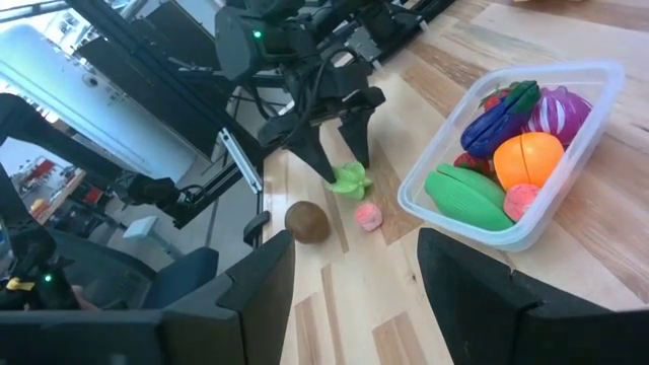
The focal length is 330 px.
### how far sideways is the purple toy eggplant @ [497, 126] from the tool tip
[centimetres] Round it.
right: 13

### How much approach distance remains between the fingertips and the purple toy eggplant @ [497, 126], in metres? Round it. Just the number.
0.18

